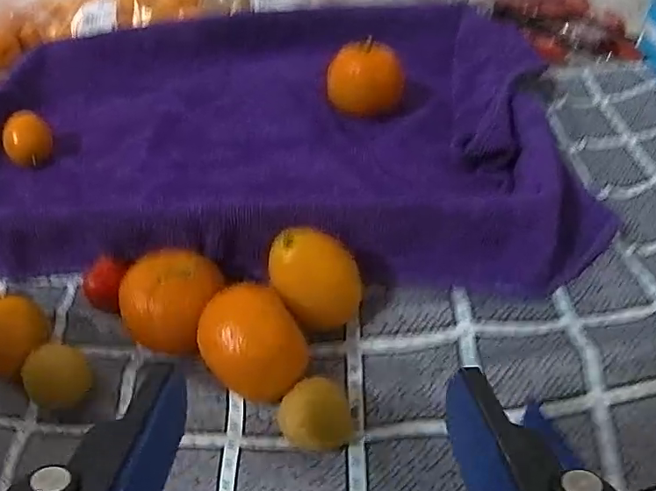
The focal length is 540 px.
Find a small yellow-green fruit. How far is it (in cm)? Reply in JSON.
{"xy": [313, 416], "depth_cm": 16.3}
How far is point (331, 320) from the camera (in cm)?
19.0
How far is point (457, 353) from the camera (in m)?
0.186
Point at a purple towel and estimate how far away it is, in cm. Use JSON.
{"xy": [205, 134], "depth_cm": 30.1}
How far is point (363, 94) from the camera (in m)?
0.280
